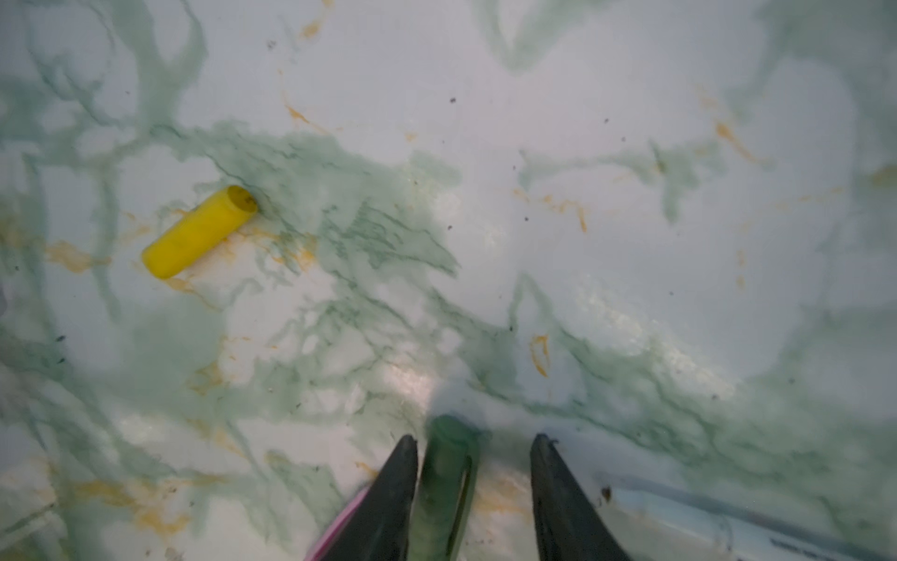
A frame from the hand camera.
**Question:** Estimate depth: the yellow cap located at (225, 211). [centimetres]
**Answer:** 10.2 centimetres

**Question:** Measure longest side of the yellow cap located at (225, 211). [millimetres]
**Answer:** 44 millimetres

